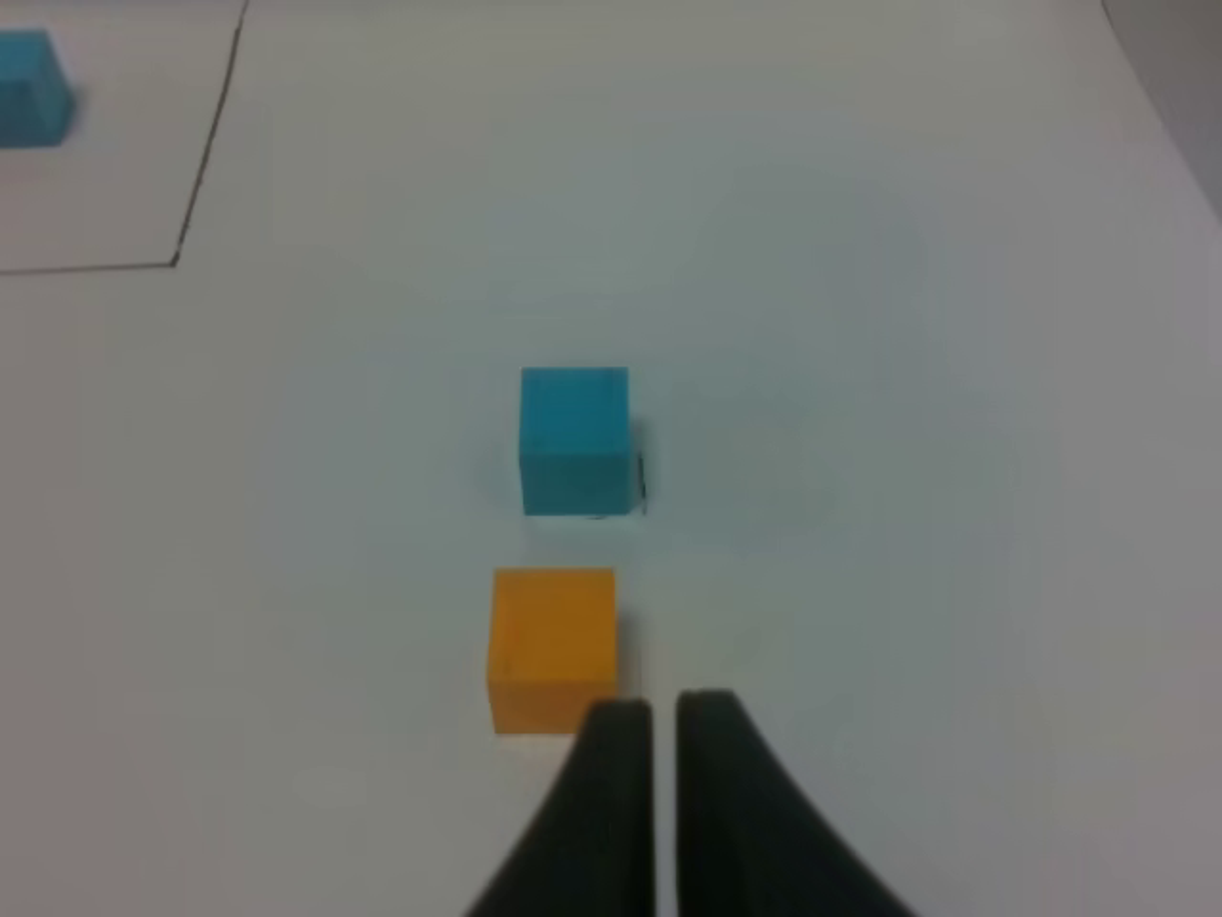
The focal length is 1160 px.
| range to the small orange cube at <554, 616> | 14.7 inches. |
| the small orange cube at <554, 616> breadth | 1.6 inches. |
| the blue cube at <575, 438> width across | 1.6 inches. |
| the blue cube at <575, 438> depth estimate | 16.4 inches. |
